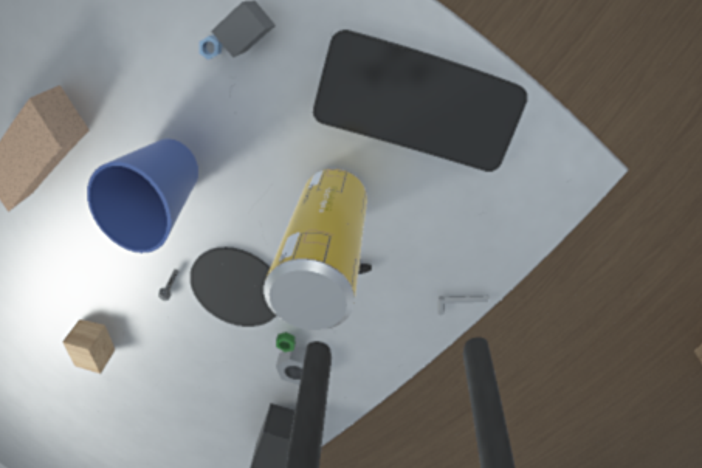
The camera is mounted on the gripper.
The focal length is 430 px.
In the left-right direction, how far is the nut at pixel (203,47) from the fingers?
Answer:
Left: 14.3cm
Quick one: lateral offset from the jaws to the nut at pixel (287,344)?
Answer:
Left: 11.0cm
Which way should I jog the tool to line it up with the block at pixel (244,28), left or right?
Answer:
Left
Tool tip moves 53cm along its heading. Still short of the nut at pixel (203,47) afterwards? (yes/no)
Answer:
No
Homework: in the wrist camera image, how far above or below the gripper axis is the block at pixel (244,28)?
Answer:
Up: 8.2cm
Is the separation between the cup and the tool tip below 20cm? (yes/no)
Answer:
No
